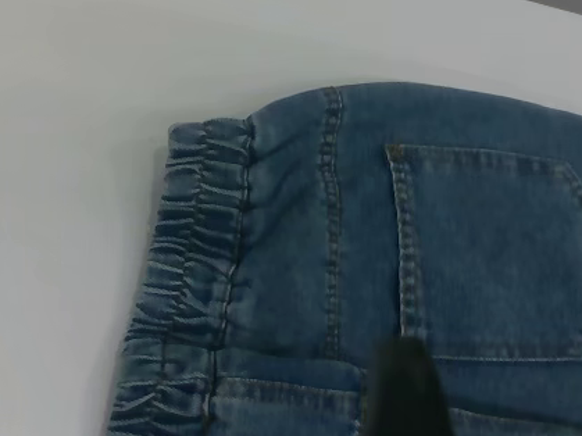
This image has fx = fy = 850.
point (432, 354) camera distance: 43 cm
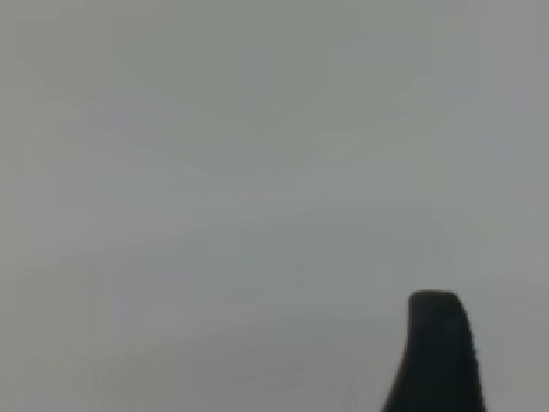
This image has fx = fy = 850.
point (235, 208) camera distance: 51 cm
